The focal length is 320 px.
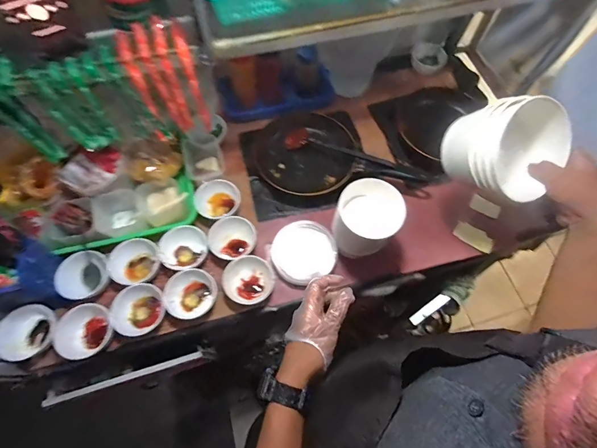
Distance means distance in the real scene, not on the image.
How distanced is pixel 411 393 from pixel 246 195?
554mm

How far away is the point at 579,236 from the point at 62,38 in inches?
28.93

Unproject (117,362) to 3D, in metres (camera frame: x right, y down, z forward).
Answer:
(-0.406, 0.310, 0.716)

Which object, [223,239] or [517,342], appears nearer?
[517,342]

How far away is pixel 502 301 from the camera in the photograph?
1.651 metres

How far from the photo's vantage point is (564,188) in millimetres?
422

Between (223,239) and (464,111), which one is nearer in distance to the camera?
(223,239)

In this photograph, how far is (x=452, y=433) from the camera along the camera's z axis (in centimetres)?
22.0

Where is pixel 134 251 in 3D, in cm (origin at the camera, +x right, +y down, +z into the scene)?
(-34.9, 5.9, 68.0)

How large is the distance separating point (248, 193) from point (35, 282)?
16.69 inches

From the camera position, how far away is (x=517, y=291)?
1.639 metres

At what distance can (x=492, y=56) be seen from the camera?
83.1cm

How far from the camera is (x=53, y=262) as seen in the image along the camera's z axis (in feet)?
1.978

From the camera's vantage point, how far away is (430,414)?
244 millimetres

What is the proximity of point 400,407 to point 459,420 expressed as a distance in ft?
0.175

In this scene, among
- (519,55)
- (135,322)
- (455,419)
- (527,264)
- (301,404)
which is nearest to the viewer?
(455,419)

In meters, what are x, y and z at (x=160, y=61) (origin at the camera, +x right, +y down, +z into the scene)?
(-0.193, -0.227, 0.447)

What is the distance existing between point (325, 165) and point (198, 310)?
1.418ft

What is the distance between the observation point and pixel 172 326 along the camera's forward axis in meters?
0.627

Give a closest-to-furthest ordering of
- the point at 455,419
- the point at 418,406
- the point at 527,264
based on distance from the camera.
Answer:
the point at 455,419
the point at 418,406
the point at 527,264

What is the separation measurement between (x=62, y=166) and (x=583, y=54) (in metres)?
1.069

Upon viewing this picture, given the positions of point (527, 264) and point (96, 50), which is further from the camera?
point (527, 264)

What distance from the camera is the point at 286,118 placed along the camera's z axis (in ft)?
2.623
